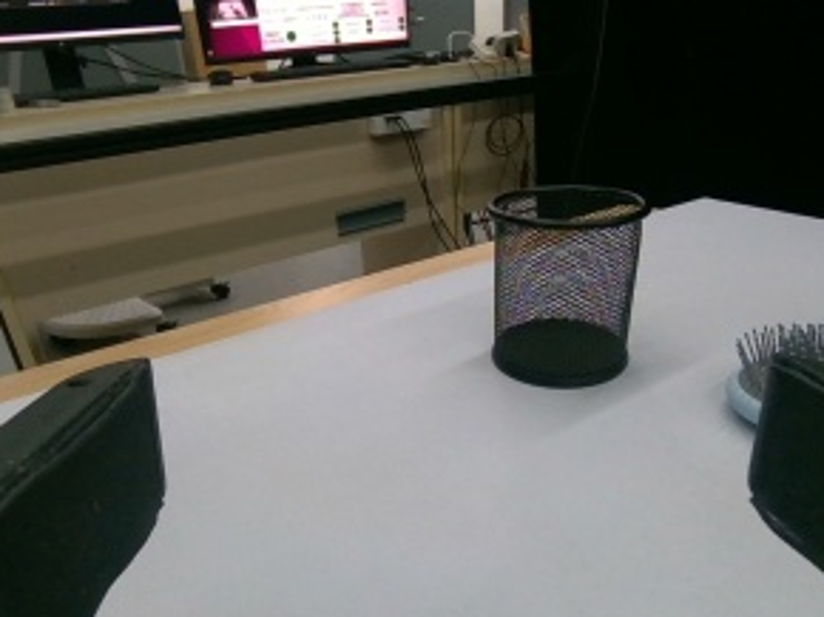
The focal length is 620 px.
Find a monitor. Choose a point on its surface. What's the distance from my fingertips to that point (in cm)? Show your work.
Where the fingertips would meet: at (443, 381), depth ~ 11.4 cm
Monitor: at (254, 29), depth ~ 167.0 cm
Ahead = object depth - fingertip depth = 167.0 - 11.4 = 155.6 cm
Right of the fingertips ~ -38.2 cm
Down from the fingertips ~ -85.4 cm
Total distance = sqrt(ahead**2 + right**2 + down**2) = sqrt(155.6**2 + (-38.2)**2 + (-85.4)**2) = 181.6 cm
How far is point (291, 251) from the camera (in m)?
1.61
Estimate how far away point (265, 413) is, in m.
0.36
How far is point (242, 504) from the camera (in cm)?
28.7
